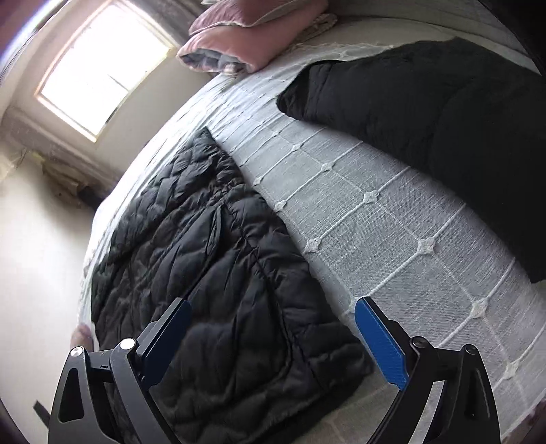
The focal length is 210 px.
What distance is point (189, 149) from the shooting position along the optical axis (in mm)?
421

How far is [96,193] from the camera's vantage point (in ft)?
5.459

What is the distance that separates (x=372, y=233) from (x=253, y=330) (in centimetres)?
13.4

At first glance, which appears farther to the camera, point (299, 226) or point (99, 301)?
point (99, 301)

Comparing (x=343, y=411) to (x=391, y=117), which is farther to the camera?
(x=391, y=117)

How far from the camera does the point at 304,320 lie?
0.496ft

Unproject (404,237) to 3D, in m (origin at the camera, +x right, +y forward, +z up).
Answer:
(0.115, 0.159, 0.002)

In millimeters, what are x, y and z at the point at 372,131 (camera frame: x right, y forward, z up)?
(99, 173, 107)

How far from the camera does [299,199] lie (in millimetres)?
240

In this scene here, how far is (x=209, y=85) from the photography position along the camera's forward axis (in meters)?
0.967

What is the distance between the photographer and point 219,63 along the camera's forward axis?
0.677 meters

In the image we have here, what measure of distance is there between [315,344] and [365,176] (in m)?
0.173

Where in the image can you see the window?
[99, 65]

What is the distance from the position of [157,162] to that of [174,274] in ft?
2.196

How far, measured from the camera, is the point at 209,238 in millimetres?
238

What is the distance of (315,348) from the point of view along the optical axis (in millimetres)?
138

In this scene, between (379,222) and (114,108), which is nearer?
(379,222)

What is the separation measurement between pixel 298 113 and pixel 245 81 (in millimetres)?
500
